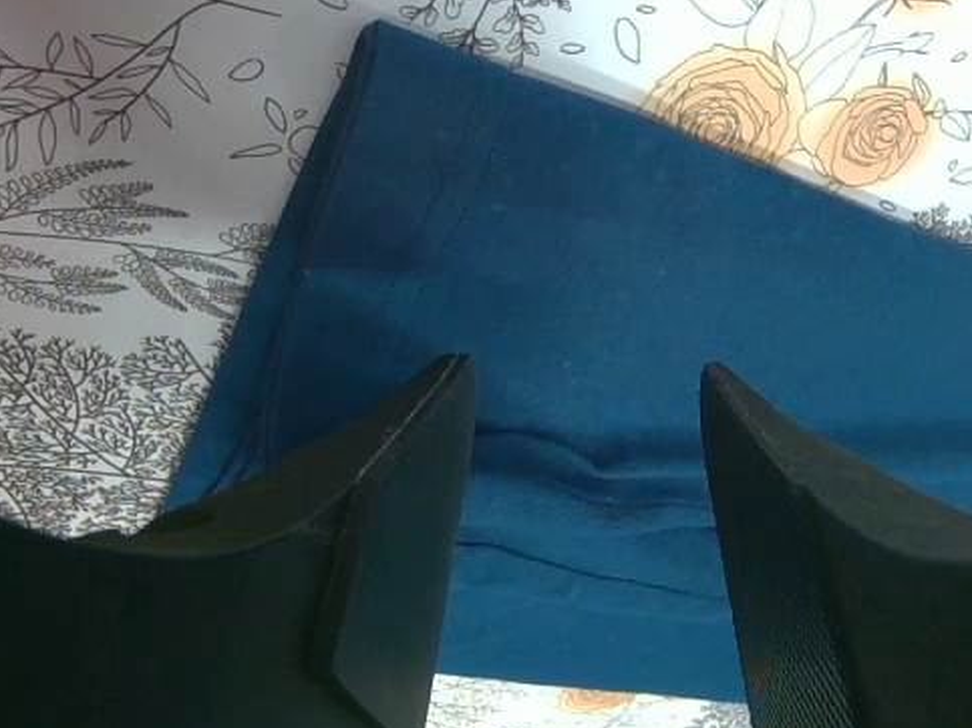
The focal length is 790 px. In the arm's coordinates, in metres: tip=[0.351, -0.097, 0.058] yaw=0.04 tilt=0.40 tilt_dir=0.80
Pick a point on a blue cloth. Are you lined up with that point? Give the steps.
Blue cloth: at (508, 220)
Going straight down, the gripper lands at: (535, 272)
Offset right in the image ≈ -0.005 m
Offset up in the image ≈ 0.014 m
Image right, in the arm's axes = (cos(yaw), sin(yaw)) = (cos(0.04), sin(0.04)) = (0.999, 0.040)
Image up, in the arm's axes = (-sin(yaw), cos(yaw)) = (-0.040, 0.999)
Move = offset right × image right + offset up × image up = -0.005 × (0.999, 0.040) + 0.014 × (-0.040, 0.999) = (-0.006, 0.014) m
New position = tip + move = (0.351, -0.097) + (-0.006, 0.014) = (0.345, -0.083) m
Length of the move = √((-0.006)² + 0.014²) = 0.015 m
Lined up (within 0.02 m)? 0.015 < 0.02, so yes
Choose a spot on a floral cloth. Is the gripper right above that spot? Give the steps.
Floral cloth: at (950, 5)
Going straight down, the gripper lands at: (535, 272)
Offset right in the image ≈ 0.094 m
Offset up in the image ≈ 0.052 m
Image right, in the arm's axes = (cos(yaw), sin(yaw)) = (cos(0.04), sin(0.04)) = (0.999, 0.040)
Image up, in the arm's axes = (-sin(yaw), cos(yaw)) = (-0.040, 0.999)
Move = offset right × image right + offset up × image up = 0.094 × (0.999, 0.040) + 0.052 × (-0.040, 0.999) = (0.092, 0.056) m
New position = tip + move = (0.351, -0.097) + (0.092, 0.056) = (0.443, -0.041) m
Length of the move = √(0.092² + 0.056²) = 0.108 m
Lined up (within 0.02 m)? 0.108 ≥ 0.02, so no
